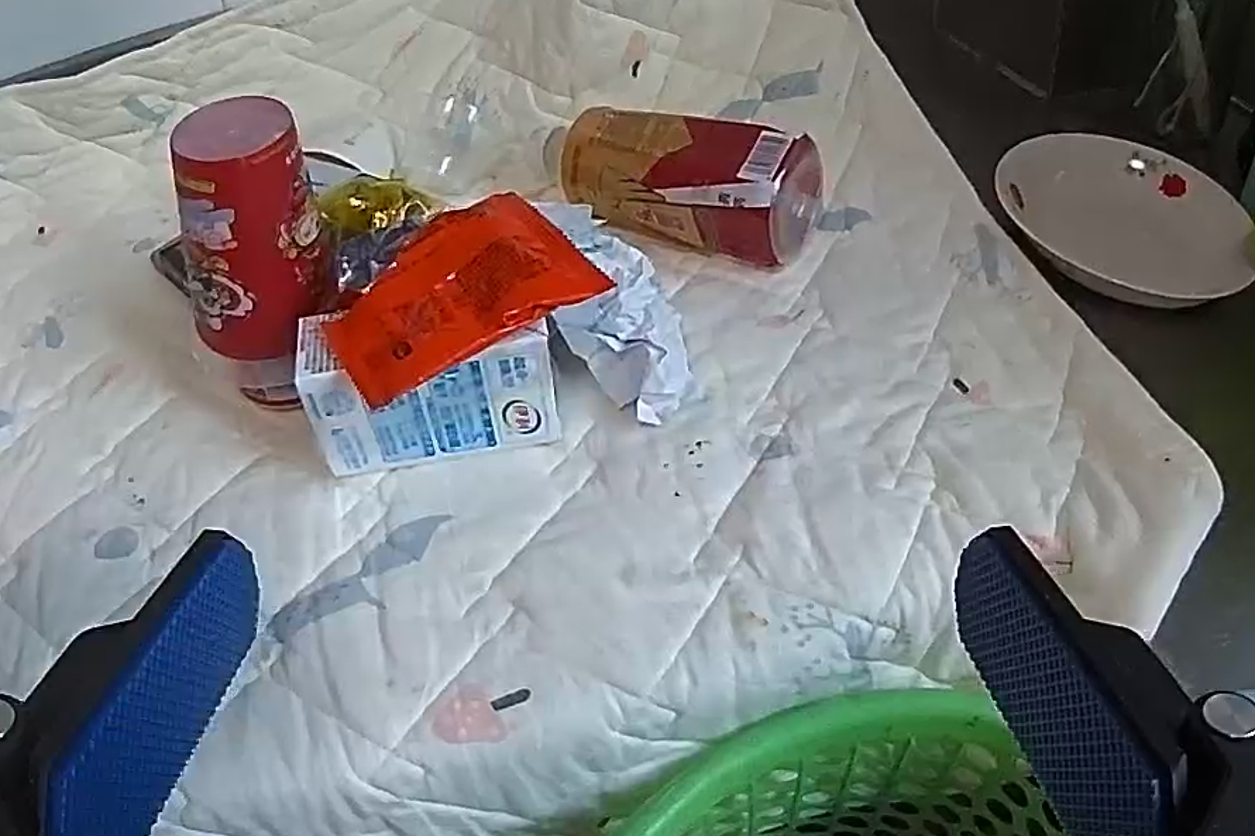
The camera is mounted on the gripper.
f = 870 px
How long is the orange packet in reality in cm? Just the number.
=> 10.8
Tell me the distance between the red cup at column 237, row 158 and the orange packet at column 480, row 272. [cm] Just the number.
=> 11.1
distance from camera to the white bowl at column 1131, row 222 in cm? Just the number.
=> 48.9
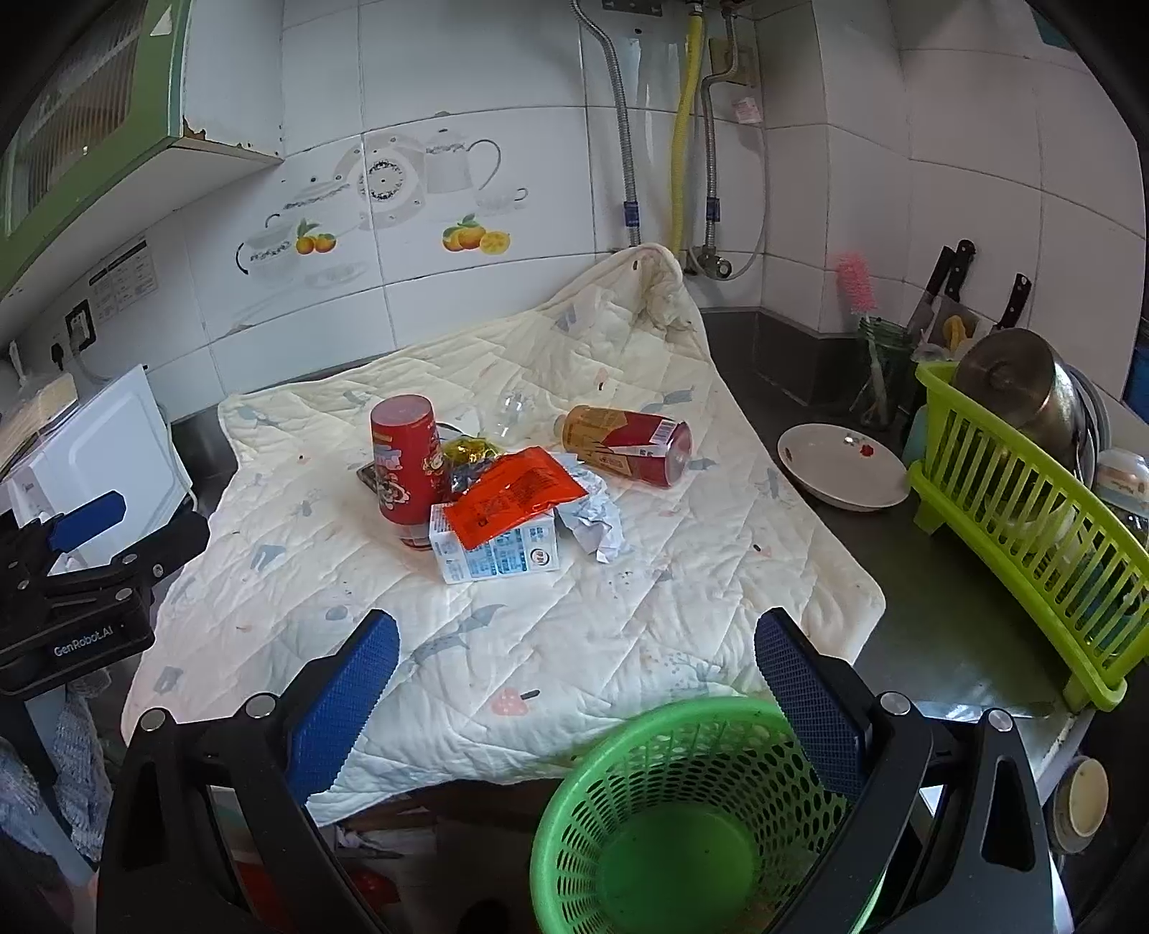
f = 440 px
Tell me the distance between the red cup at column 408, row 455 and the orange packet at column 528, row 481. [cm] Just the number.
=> 10.6
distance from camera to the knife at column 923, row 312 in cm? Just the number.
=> 55.9
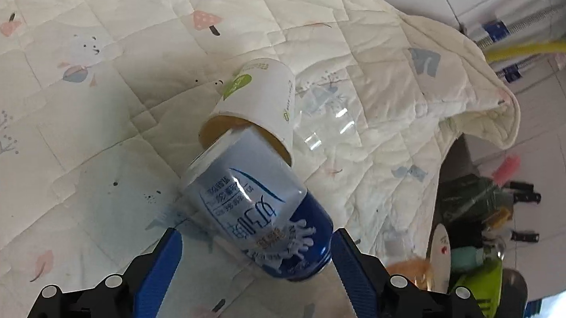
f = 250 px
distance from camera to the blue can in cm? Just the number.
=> 13.2
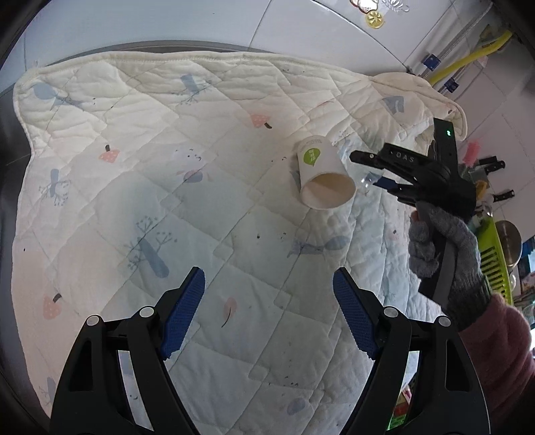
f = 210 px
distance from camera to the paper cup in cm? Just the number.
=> 27.0
